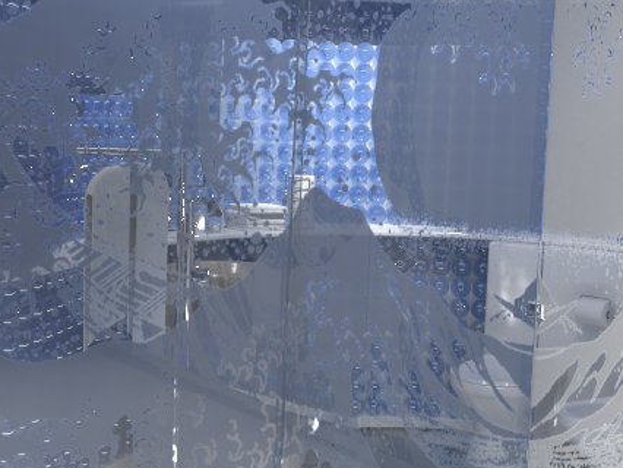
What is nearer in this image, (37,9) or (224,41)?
(37,9)

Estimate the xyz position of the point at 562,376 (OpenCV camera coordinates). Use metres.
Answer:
(0.85, 0.49, 4.59)

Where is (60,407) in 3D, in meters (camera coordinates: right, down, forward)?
(-0.73, 0.50, 3.71)

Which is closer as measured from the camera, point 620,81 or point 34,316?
point 34,316

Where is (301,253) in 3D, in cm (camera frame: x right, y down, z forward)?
(-3, 6, 412)

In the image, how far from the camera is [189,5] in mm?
3824

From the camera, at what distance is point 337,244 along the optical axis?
13.8ft

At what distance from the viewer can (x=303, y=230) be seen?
4117 millimetres

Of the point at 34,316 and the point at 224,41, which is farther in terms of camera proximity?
the point at 224,41

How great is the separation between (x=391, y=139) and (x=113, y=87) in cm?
102

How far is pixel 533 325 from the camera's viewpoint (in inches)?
187

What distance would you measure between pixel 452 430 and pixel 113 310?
4.60 ft

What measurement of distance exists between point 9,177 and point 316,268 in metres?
1.09

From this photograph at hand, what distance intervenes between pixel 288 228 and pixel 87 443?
928 mm

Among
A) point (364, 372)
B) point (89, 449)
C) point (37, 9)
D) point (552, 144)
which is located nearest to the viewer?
point (37, 9)

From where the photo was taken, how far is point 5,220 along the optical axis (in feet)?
11.6

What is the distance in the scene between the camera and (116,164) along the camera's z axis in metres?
3.73

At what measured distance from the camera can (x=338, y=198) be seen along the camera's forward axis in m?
4.19

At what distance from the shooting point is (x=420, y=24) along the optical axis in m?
4.31

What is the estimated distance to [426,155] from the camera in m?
4.38

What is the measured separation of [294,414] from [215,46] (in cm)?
120

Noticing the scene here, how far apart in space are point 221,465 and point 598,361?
4.36 feet

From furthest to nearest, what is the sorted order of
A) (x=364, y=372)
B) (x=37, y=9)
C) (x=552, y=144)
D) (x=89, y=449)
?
(x=552, y=144) > (x=364, y=372) > (x=89, y=449) > (x=37, y=9)
